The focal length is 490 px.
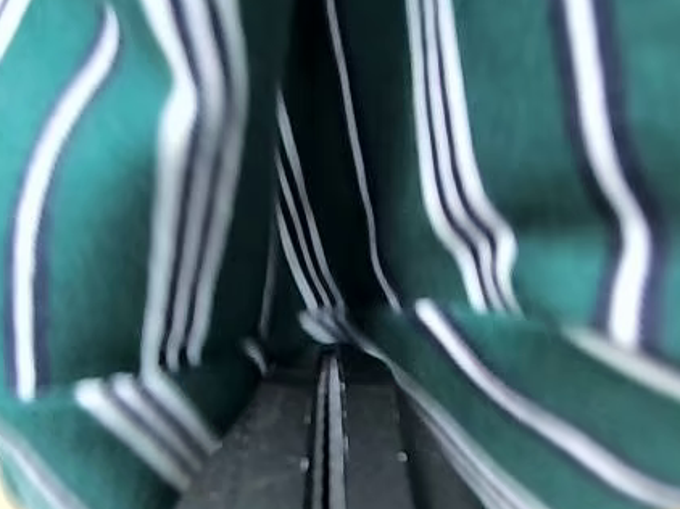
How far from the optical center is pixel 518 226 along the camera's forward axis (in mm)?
76

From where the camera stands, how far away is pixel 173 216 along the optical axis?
6.7 centimetres

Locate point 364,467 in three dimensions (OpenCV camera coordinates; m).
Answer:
(0.003, 0.027, 0.060)

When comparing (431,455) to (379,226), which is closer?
(431,455)

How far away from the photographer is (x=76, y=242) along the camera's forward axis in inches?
2.51

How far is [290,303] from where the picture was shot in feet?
0.32

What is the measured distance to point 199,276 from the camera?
0.234 feet

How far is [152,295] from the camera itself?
0.222 ft

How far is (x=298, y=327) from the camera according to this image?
0.316ft

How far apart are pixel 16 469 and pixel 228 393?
32mm

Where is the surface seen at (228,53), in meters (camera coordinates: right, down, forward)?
(-0.015, -0.026, 0.067)

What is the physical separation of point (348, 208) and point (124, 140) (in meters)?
0.04

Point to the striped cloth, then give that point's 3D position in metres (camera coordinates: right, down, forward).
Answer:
(442, 124), at (0.015, -0.019, 0.077)

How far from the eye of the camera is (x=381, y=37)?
79 mm

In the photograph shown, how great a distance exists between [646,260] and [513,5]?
4.0 centimetres

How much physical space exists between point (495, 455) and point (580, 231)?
0.131 ft
